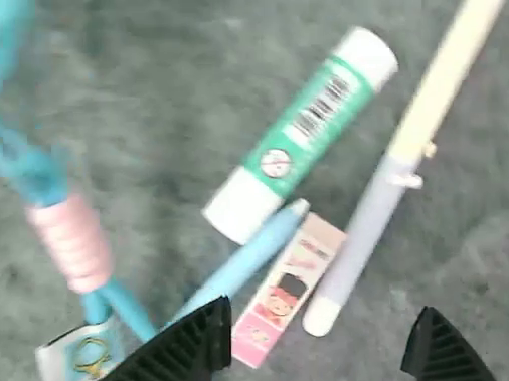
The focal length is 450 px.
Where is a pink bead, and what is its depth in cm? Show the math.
Position in the image: (66, 226)
Endpoints: (54, 205), (103, 285)
Size in pixels = sqrt((103 - 54)**2 + (285 - 205)**2) = 94 px
Real size ~ 2.9 cm
Distance = focal length * real size / size in pixels = 450 * 2.9 / 94 = 13.9 cm
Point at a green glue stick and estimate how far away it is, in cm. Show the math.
Position in the image: (362, 64)
Endpoints: (221, 232), (382, 40)
Size in pixels = sqrt((382 - 221)**2 + (232 - 40)**2) = 251 px
Real size ~ 8.6 cm
Distance = focal length * real size / size in pixels = 450 * 8.6 / 251 = 15.4 cm
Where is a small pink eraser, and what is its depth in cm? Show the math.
Position in the image: (306, 258)
Endpoints: (239, 359), (328, 223)
Size in pixels = sqrt((328 - 239)**2 + (359 - 223)**2) = 163 px
Real size ~ 6.0 cm
Distance = focal length * real size / size in pixels = 450 * 6.0 / 163 = 16.6 cm
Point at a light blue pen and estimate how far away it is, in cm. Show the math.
Position in the image: (277, 231)
Endpoints: (231, 257), (250, 277)
Size in pixels = sqrt((250 - 231)**2 + (277 - 257)**2) = 28 px
Real size ~ 1.1 cm
Distance = focal length * real size / size in pixels = 450 * 1.1 / 28 = 17.7 cm
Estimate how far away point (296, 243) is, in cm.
16.3
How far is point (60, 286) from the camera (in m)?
0.18
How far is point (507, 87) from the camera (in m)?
0.17
